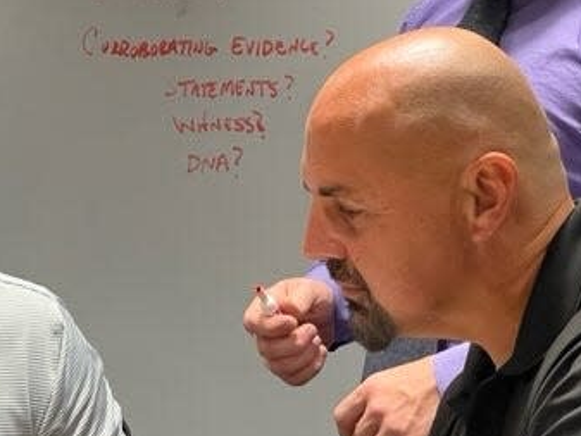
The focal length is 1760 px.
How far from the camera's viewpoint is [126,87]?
3.03m

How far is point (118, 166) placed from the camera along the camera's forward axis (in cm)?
303

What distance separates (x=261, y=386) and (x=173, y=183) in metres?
0.38

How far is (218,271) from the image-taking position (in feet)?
9.73

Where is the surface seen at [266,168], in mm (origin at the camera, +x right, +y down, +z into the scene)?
(-41, -84, 2956)

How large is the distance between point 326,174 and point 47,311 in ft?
1.99

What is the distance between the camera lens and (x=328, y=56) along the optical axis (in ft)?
9.65

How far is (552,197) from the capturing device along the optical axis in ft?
4.49

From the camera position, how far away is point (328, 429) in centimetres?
289

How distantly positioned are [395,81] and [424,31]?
0.07m

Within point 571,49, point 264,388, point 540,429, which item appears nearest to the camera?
point 540,429

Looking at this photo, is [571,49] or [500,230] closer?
[500,230]

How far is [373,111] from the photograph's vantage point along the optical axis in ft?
4.35

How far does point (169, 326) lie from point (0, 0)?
66 cm

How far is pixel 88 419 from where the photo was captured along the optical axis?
72.9 inches

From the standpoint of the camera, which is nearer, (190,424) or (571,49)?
(571,49)

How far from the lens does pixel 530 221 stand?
4.45ft

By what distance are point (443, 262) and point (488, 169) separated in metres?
0.09

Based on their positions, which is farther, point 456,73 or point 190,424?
point 190,424

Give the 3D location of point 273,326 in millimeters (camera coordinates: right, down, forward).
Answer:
(-18, 110, 1788)

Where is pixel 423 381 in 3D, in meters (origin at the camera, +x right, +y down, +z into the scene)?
(0.12, 0.15, 1.64)

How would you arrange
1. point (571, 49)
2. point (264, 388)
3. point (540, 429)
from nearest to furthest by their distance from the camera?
point (540, 429)
point (571, 49)
point (264, 388)

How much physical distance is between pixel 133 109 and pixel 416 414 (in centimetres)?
151
